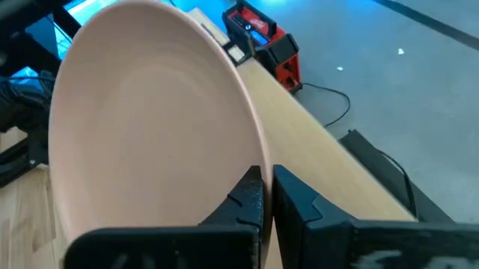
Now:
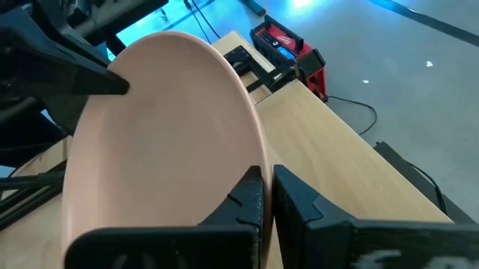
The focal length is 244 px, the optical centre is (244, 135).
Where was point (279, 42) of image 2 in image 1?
[252, 26]
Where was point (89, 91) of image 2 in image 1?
moved
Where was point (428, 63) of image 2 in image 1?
[400, 51]
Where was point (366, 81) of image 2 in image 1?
[340, 68]
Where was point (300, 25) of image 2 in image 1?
[276, 10]
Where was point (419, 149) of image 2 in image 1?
[390, 137]
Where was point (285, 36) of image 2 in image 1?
[258, 20]
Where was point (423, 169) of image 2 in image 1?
[393, 156]
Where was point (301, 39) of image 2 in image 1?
[275, 23]
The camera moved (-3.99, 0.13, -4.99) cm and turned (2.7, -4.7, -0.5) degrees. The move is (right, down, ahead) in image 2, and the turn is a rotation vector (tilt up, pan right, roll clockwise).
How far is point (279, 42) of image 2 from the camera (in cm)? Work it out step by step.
Match in image 1: (252, 26)
Lens distortion: small
Corrected for the turn = (252, 26) rotated by (-2.7, 4.7, 0.5) degrees = (273, 39)
Disparity in x = 273 - 279 = -6 px, too small to triangulate
Depth: about 131.5 cm
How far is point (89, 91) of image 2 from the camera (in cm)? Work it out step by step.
Match in image 1: it moved, so can't triangulate
Depth: about 18.1 cm
